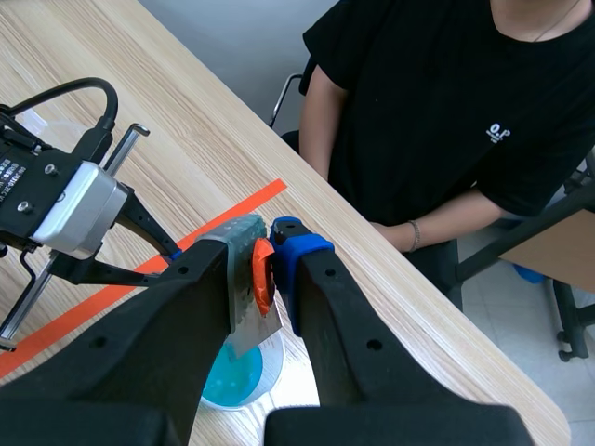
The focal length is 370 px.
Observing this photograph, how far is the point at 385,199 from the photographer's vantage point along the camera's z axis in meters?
0.73

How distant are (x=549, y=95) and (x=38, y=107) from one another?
74.5cm

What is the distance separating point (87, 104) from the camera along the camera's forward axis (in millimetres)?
508

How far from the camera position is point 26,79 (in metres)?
0.49

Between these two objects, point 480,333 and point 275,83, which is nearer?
point 480,333

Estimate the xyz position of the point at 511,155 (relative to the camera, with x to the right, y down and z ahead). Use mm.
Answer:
(374, -118, 647)

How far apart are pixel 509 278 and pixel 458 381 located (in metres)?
1.51

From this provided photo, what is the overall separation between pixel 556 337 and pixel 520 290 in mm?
253

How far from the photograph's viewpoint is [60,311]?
367 millimetres

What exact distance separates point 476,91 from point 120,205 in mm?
570

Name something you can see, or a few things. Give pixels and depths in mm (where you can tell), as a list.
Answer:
- sheet [253,327]
- cup [244,376]: 380 mm

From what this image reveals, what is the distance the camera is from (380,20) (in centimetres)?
62.1

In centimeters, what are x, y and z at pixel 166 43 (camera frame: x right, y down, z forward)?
(-23.8, -31.1, 62.9)

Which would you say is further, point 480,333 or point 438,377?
point 480,333

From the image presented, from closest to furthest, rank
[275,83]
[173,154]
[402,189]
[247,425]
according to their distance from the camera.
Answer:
1. [247,425]
2. [173,154]
3. [402,189]
4. [275,83]

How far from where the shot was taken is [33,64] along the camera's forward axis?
51.1cm

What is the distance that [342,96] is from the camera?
74.0 centimetres

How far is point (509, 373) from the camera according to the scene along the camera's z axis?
517 mm
